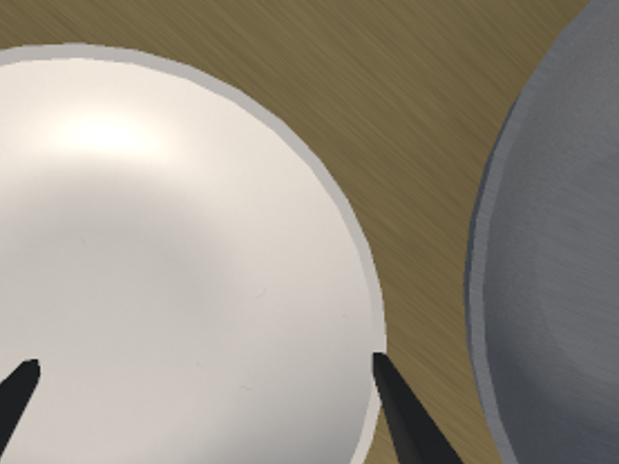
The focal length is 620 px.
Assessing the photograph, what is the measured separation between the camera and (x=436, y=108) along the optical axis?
6.90 inches

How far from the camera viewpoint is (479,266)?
0.419 feet

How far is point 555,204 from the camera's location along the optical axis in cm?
18.3

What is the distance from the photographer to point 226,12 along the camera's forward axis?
15.7 cm

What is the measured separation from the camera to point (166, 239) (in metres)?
0.15

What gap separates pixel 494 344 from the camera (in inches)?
6.45

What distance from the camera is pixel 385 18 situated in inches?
6.69

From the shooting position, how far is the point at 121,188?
146mm
